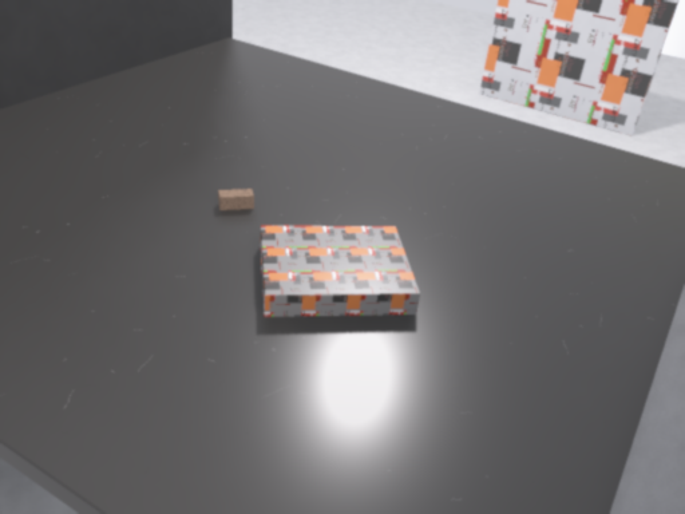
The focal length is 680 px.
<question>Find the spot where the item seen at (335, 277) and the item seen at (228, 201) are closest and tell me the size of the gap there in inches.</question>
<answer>about 4.0 inches</answer>
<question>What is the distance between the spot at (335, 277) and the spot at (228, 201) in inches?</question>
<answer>about 10.1 inches</answer>
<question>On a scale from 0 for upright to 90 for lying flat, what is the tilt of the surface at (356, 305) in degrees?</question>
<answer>about 0°</answer>
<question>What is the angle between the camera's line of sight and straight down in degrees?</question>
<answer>about 56°</answer>
